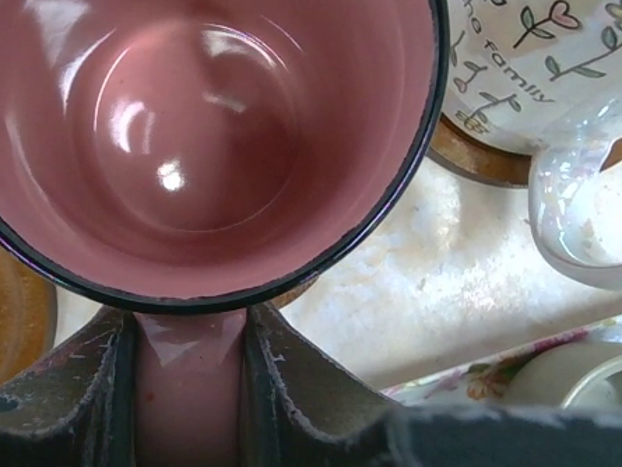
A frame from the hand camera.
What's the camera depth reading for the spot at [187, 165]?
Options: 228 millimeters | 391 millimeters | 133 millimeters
133 millimeters
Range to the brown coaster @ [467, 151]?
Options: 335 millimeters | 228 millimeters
228 millimeters
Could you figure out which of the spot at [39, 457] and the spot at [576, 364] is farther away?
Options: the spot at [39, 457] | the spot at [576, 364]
the spot at [576, 364]
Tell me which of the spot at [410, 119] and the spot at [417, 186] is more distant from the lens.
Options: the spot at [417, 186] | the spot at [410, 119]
the spot at [417, 186]
